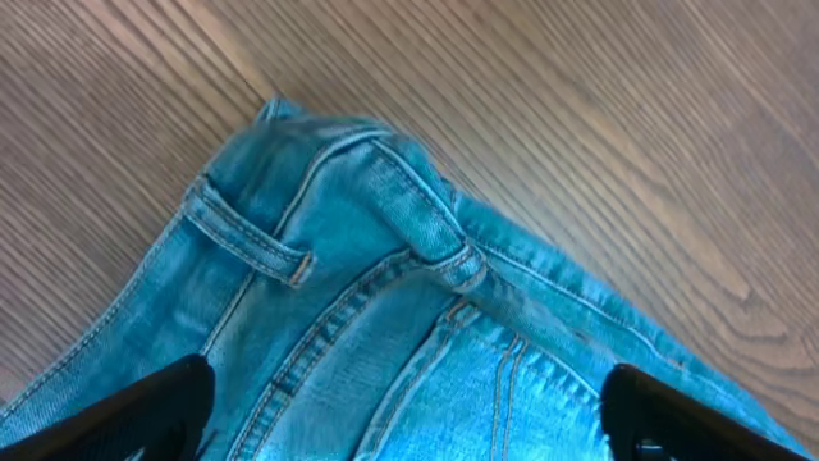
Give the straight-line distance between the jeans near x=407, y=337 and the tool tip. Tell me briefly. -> Distance from the fingertips to the jeans near x=407, y=337: 106 mm.
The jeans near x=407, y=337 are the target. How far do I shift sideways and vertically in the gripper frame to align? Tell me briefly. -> Shift 1 mm left and 61 mm down.
